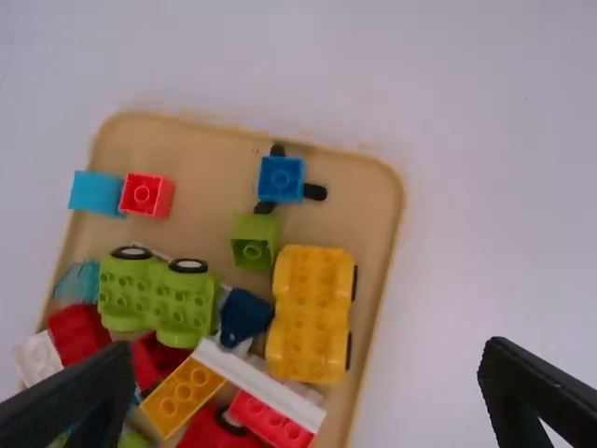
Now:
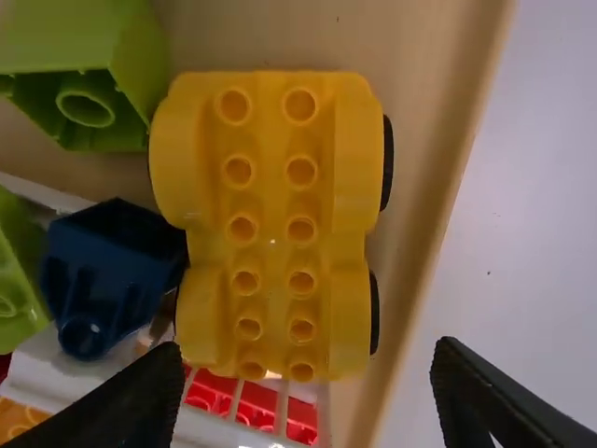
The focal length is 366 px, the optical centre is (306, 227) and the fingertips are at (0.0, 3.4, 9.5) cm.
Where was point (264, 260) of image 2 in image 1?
[307, 316]
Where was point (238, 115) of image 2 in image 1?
[304, 260]
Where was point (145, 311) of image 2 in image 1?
[254, 331]
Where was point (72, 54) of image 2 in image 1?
[257, 234]
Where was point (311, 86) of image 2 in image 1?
[331, 252]
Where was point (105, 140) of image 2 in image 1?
[252, 262]
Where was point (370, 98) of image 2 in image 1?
[350, 258]
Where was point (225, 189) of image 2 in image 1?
[295, 285]
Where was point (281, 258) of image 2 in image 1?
[313, 315]
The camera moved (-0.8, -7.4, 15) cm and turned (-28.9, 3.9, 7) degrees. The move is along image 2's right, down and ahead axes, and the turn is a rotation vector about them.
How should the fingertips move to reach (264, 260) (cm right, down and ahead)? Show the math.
Same point in image 1: (307, 316)
Lens distortion: small
Without the rotation = (307, 316) rotated by (28.9, -3.9, -7) degrees = (281, 129)
Shift in y = 129 - 260 = -131 px
Pixels from centre = 129 - 227 = -98 px
Depth = (focal length * move down - pixels from centre * move ahead) / shift = (366 * (-7.4) - (-98) * 15) / (-131) = (-2708.4 - (-1470)) / (-131) = -1238.4 / (-131) = 9.5 cm
Right of the camera = (x - centre x) * depth / focal length = (264 - 306) * 9.5 / 366 = -1.1 cm
Down from the camera = (y - centre y) * depth / focal length = (260 - 227) * 9.5 / 366 = 0.9 cm
From the fingertips = (right, down, depth) - fingertips = (-1.1, 0.9, 9.5) - (0.0, 3.4, 9.5) = (-1.1, -2.5, 0.0) cm
Between the fingers? no
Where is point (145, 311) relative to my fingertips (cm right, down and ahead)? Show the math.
Same point in image 1: (254, 331)
Lens distortion: small
Without the rotation = (254, 331) rotated by (28.9, -3.9, -7) degrees = (231, 150)
Shift in y = 150 - 311 = -161 px
Pixels from centre = 150 - 227 = -77 px
Depth = (focal length * move down - pixels from centre * move ahead) / shift = (366 * (-7.4) - (-77) * 15) / (-161) = (-2708.4 - (-1155)) / (-161) = -1553.4 / (-161) = 9.6 cm
Right of the camera = (x - centre x) * depth / focal length = (145 - 306) * 9.6 / 366 = -4.2 cm
Down from the camera = (y - centre y) * depth / focal length = (311 - 227) * 9.6 / 366 = 2.2 cm
From the fingertips = (right, down, depth) - fingertips = (-4.2, 2.2, 9.6) - (0.0, 3.4, 9.5) = (-4.2, -1.2, 0.1) cm
Between the fingers? maybe
